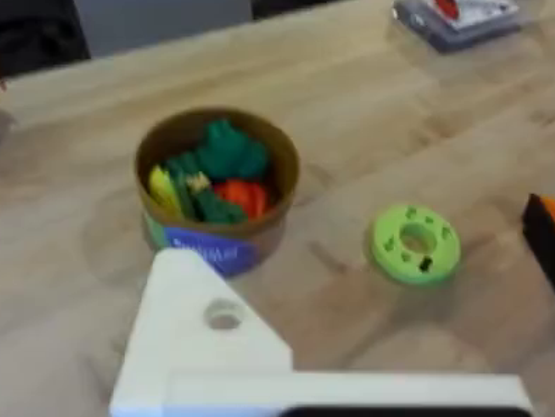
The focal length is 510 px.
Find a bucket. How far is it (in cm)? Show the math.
Location: (234, 246)
Opposite edges: (134, 163), (287, 210)
Span in pixels = √((287 − 134)² + (210 − 163)²) = 160 px
Actual span ≈ 12.9 cm
Depth = focal length × actual span ÷ span in pixels = 510 × 12.9 ÷ 160 = 41.1 cm
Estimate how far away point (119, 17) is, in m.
1.51
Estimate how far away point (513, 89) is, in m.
0.72
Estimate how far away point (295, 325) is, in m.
0.44
